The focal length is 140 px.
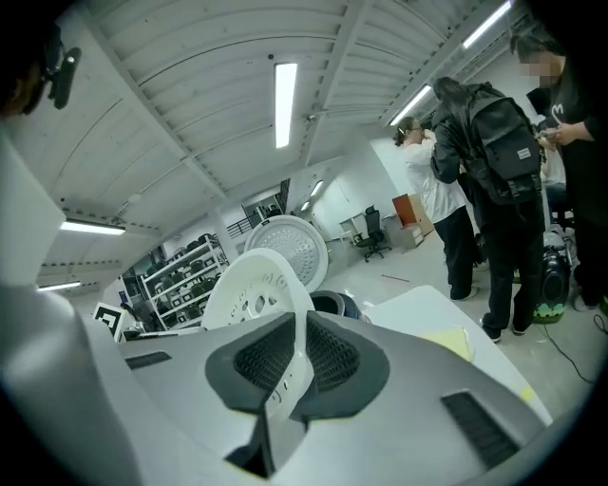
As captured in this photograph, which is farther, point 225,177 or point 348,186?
point 348,186

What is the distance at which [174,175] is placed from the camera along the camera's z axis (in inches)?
66.17

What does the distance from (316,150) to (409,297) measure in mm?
3470

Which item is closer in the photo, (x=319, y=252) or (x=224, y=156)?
(x=319, y=252)

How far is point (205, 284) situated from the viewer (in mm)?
2500

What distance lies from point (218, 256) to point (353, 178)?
12.218ft

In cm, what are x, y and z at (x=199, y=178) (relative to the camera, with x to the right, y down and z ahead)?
(-180.5, -109.3, 211.8)

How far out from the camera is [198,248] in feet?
8.029

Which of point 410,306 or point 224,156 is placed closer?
point 410,306

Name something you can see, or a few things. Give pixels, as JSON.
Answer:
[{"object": "white slotted spoon", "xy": [261, 289]}]

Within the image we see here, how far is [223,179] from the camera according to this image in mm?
2573

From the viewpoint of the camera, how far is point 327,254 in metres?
0.411

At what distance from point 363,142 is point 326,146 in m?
0.855

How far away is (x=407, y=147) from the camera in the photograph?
0.849 m

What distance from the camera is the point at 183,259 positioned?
2.465 m

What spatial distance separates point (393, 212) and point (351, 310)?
338.7 centimetres

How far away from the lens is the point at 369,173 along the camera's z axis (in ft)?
9.848

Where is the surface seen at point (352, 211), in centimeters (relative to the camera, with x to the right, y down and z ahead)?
(156.9, -89.0, 416.2)
